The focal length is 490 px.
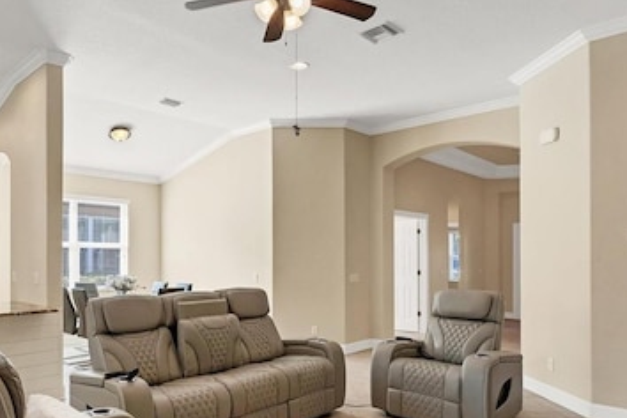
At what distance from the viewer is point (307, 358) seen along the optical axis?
3.96 metres

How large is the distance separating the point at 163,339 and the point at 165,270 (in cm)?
506

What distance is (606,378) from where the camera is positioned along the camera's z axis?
410 cm

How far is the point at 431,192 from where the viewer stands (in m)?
8.80

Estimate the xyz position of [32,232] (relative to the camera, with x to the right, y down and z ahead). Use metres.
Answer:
(-2.48, 0.21, 3.99)

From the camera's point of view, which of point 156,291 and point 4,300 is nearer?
point 4,300

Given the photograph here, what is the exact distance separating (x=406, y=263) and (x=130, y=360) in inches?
249

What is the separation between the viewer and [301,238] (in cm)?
643

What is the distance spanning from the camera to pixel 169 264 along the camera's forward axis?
8074mm

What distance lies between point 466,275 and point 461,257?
368 millimetres

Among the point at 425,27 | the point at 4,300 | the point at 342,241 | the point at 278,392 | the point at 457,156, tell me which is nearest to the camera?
the point at 278,392

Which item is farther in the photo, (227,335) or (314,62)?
(314,62)

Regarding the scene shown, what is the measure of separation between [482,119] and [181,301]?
4.26m

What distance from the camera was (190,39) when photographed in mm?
4040

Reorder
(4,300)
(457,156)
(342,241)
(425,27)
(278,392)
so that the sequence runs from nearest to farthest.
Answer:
(278,392) → (425,27) → (4,300) → (342,241) → (457,156)

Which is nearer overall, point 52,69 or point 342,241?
point 52,69

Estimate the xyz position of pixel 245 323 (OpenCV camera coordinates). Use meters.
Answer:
(-0.59, 0.97, 4.00)

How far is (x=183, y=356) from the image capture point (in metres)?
3.36

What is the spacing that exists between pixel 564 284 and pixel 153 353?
3.46 meters

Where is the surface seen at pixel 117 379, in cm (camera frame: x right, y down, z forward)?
(-116, 101, 268)

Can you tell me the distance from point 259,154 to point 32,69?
122 inches

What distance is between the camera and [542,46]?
4.61 metres

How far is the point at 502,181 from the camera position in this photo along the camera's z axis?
10.5 metres
